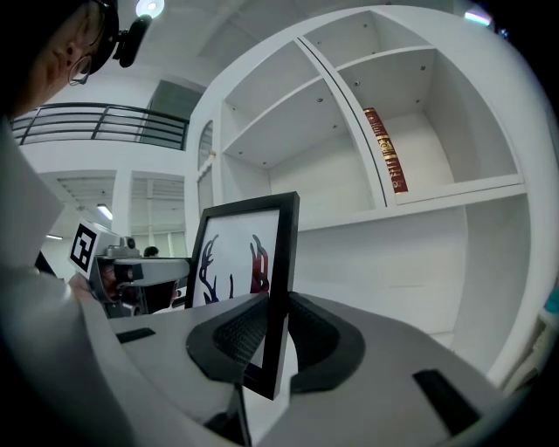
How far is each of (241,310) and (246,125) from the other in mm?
732

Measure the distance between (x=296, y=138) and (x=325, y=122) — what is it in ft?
0.36

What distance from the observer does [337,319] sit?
63 mm

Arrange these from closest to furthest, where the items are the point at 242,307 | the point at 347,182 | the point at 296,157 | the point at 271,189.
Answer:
the point at 242,307
the point at 347,182
the point at 296,157
the point at 271,189

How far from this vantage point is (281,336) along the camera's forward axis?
0.316ft

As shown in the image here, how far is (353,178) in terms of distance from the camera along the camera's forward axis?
0.39 meters

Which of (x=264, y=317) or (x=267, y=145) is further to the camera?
(x=267, y=145)

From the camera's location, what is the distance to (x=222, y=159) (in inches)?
16.39

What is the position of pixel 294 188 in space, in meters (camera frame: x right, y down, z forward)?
(0.063, -0.159, 0.526)

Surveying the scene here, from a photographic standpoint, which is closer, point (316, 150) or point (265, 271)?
point (265, 271)

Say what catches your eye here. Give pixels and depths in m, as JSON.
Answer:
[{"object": "red book", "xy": [384, 149], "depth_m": 0.202}]

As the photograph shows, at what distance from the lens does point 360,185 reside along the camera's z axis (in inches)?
14.76

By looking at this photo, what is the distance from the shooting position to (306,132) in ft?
1.24

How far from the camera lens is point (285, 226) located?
0.12m

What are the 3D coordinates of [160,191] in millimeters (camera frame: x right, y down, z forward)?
(-2323, -687, 2001)

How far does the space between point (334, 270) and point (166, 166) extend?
2.36m

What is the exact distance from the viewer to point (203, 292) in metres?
0.13

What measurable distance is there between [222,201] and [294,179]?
299 millimetres
